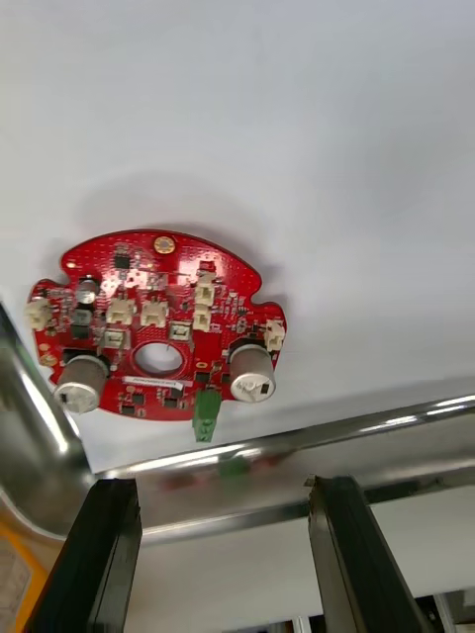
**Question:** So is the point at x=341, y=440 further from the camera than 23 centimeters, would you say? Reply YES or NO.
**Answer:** NO

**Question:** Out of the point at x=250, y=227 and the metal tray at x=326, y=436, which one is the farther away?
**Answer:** The metal tray at x=326, y=436

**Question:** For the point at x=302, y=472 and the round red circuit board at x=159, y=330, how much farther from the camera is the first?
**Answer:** Approximately 2.3 centimeters

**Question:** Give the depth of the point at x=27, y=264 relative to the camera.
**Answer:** Approximately 13.7 centimeters

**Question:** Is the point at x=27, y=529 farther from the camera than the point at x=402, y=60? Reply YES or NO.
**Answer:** YES

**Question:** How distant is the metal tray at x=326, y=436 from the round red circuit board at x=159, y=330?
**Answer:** Approximately 9.0 centimeters

